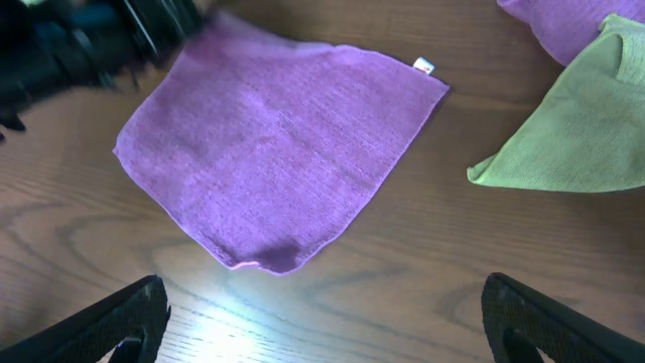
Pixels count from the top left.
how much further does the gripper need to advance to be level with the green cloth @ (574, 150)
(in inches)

9.2

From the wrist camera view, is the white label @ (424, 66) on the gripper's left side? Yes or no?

no

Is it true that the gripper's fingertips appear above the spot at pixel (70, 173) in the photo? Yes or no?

no

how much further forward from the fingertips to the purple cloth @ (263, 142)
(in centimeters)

29.2

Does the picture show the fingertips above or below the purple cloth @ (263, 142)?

below

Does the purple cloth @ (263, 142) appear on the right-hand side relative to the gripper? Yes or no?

no

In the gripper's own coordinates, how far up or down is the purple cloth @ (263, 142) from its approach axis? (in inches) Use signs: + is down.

1.9

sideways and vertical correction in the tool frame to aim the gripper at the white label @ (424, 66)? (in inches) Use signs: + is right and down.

4.7, -1.4

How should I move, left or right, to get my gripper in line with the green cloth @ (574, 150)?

right

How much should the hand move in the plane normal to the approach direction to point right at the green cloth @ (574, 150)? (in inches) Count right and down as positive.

9.9, 1.4

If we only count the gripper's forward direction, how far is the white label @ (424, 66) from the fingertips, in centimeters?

32.5

